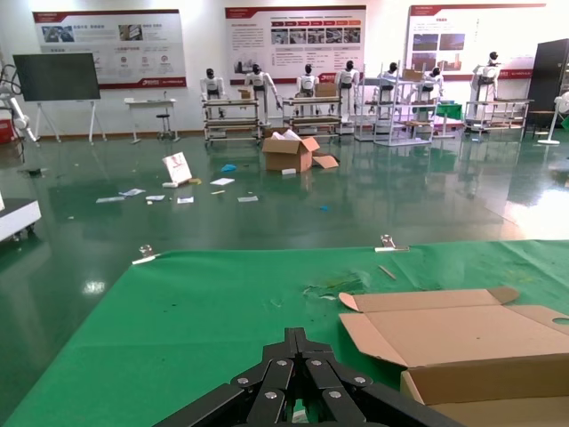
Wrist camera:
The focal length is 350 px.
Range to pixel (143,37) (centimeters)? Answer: 535.8
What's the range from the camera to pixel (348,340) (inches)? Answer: 20.4
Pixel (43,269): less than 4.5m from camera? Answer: yes
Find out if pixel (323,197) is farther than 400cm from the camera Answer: no
